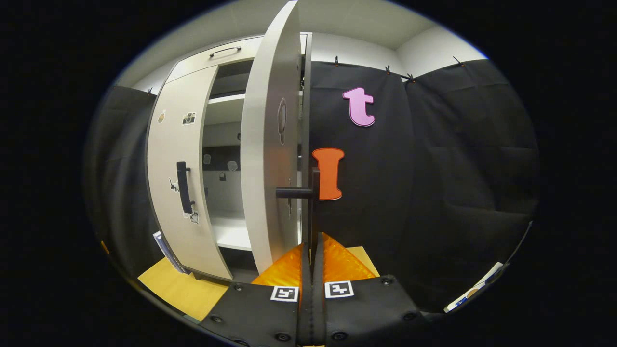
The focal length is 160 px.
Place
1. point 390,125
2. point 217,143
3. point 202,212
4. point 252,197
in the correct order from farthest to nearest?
point 390,125 → point 217,143 → point 202,212 → point 252,197

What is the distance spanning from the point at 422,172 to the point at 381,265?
0.34m

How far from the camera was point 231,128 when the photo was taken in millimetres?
240

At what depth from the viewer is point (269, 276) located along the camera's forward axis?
7.2 centimetres

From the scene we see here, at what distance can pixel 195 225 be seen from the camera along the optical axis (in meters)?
0.15

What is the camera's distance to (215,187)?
254 millimetres

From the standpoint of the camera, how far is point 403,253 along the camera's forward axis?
1.130 ft

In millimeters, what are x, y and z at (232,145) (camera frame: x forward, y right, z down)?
(248, -139, -65)

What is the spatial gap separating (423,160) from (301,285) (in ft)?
1.30

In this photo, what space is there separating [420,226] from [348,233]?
196 millimetres

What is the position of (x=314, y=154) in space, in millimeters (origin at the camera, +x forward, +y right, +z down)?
(327, 10, -54)

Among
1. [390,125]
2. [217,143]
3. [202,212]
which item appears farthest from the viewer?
[390,125]

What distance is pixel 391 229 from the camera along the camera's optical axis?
0.36m

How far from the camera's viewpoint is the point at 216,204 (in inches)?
10.25

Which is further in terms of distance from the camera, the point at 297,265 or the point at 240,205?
the point at 240,205

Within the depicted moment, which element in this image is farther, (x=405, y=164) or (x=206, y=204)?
(x=405, y=164)

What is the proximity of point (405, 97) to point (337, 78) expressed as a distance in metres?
0.20

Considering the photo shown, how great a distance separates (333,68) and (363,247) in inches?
21.64

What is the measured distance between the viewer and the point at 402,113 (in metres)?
0.32

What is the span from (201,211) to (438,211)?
1.469 feet

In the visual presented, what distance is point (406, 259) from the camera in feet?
1.09

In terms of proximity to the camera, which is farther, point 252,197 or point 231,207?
point 231,207

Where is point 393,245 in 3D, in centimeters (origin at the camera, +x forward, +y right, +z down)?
(36.7, 24.9, 22.8)
